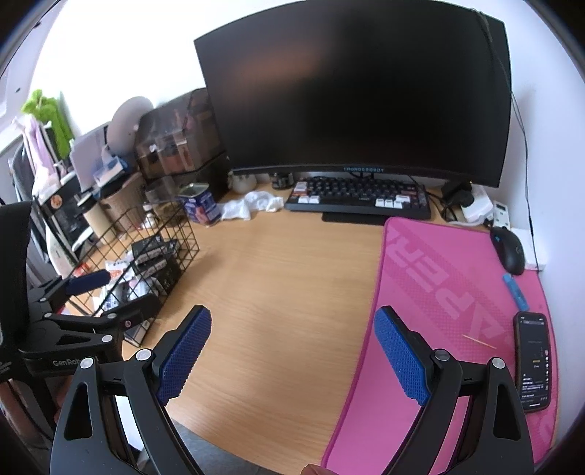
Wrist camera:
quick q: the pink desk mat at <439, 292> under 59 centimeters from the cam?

Yes

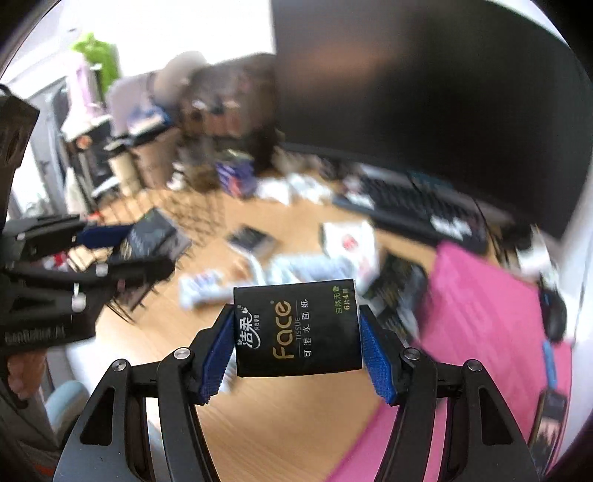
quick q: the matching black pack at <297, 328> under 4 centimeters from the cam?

No

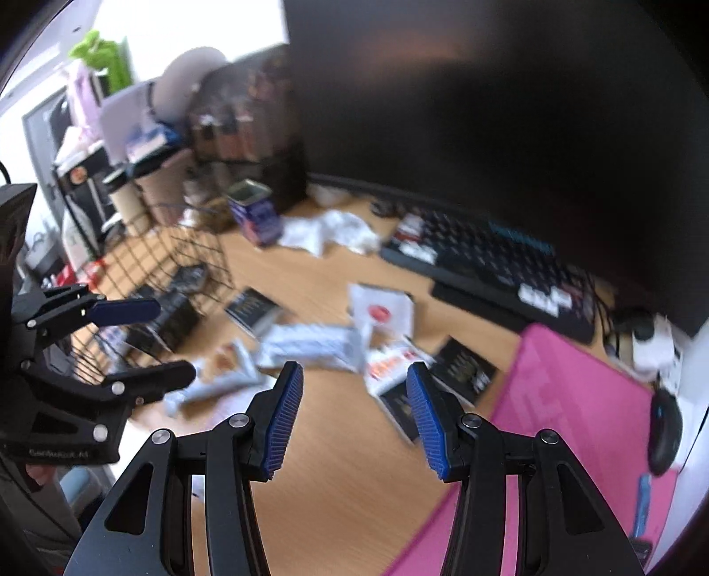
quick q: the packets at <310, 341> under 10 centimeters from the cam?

No

